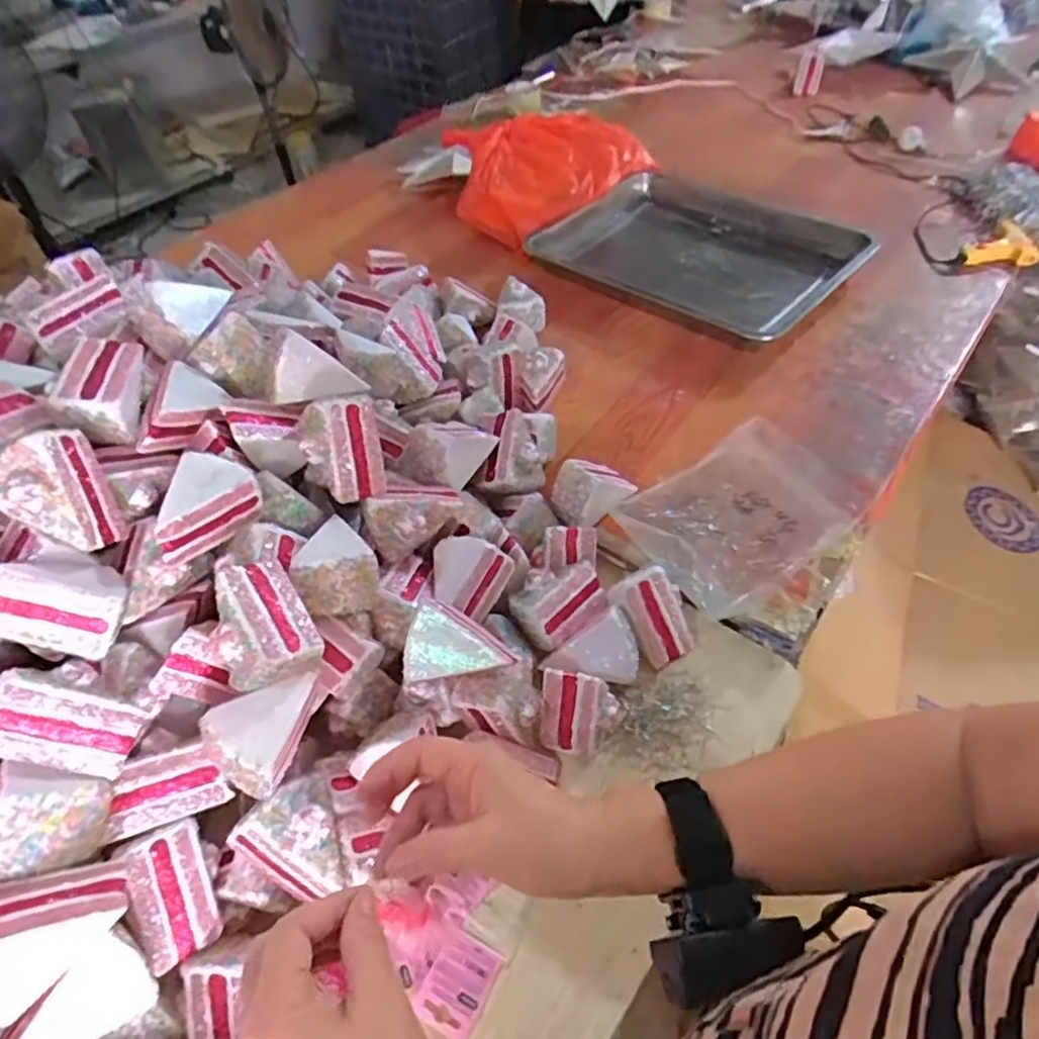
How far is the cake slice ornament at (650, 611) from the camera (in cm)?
65.0
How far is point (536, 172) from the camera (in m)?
1.109
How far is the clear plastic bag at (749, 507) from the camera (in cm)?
72.5
